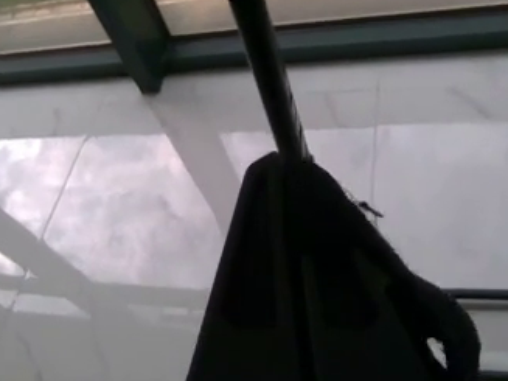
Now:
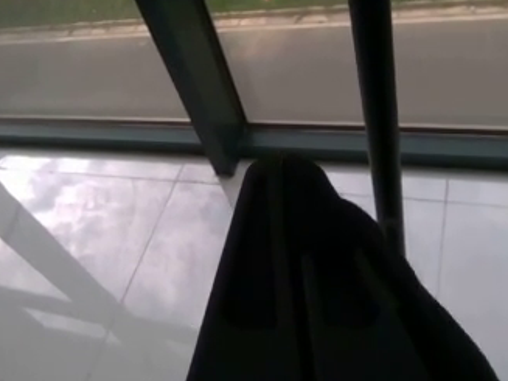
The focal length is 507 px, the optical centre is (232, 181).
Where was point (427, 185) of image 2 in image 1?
[355, 76]
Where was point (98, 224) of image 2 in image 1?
[16, 161]
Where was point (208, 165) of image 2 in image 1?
[133, 85]
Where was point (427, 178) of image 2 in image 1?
[355, 69]
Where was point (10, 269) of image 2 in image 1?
out of view
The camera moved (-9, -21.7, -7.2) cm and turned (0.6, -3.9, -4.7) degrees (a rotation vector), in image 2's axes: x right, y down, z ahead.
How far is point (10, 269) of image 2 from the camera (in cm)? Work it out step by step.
Match in image 1: out of view, so can't triangulate
Depth ≈ 147.5 cm
